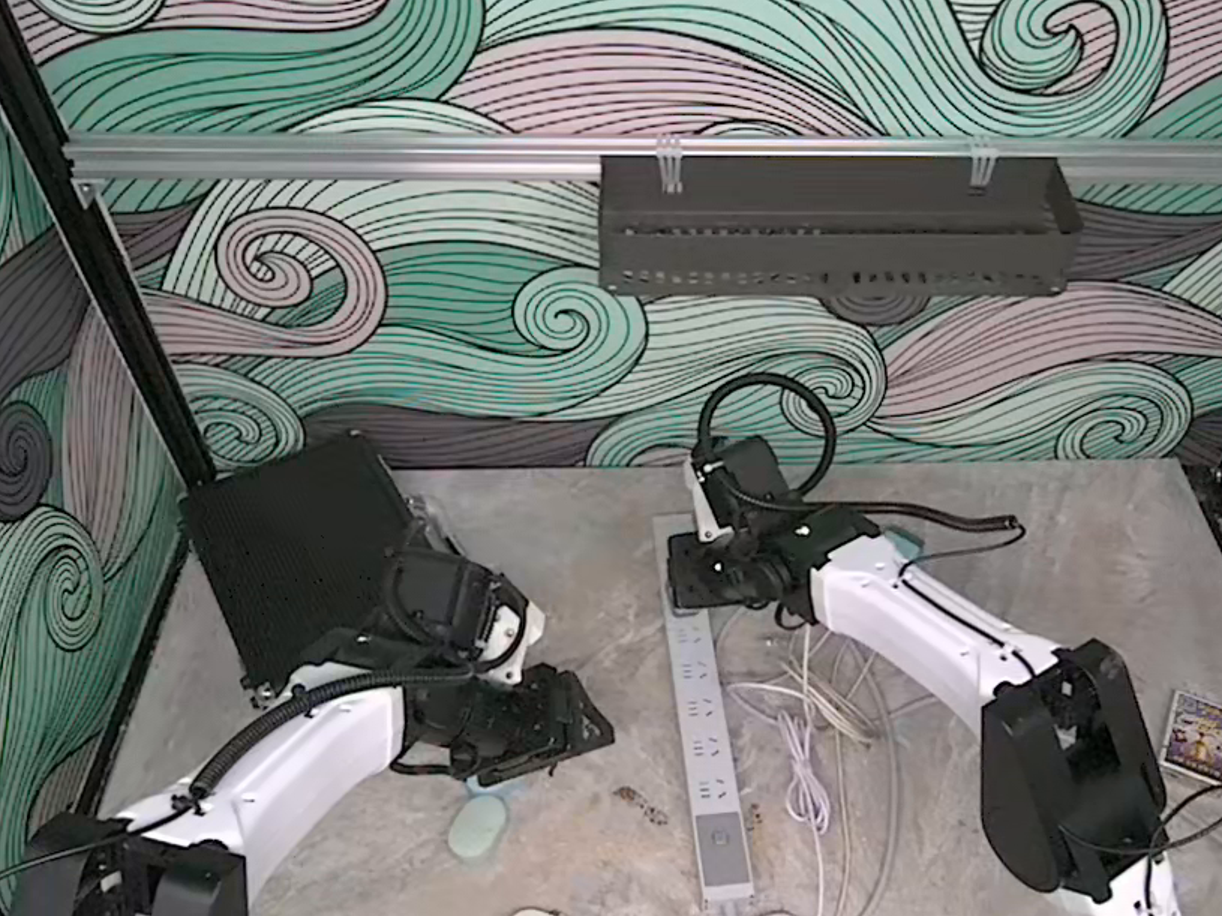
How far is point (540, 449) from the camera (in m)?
1.24
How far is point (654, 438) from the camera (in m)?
1.23
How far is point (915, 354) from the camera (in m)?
1.17
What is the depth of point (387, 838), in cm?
95.2
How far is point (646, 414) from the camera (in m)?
1.21
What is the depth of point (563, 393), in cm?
118.7
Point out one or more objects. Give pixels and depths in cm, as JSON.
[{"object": "white power strip", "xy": [721, 817], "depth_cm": 93.4}, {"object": "lavender coiled cable", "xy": [807, 796], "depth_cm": 95.2}]
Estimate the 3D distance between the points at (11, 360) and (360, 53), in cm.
39.7
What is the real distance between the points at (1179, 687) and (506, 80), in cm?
83.2
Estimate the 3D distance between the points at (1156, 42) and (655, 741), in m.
0.74
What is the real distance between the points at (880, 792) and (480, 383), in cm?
61.3
